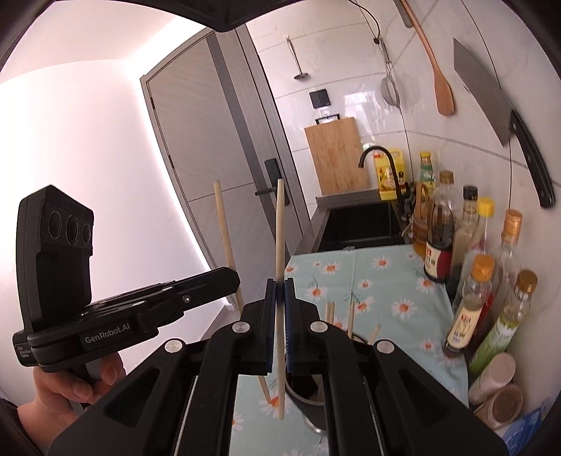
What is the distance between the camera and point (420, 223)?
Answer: about 49.3 cm
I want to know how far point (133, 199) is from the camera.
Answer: about 120.6 cm
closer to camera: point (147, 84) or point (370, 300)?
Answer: point (370, 300)
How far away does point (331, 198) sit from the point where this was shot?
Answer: about 109.6 cm
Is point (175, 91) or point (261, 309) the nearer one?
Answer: point (261, 309)
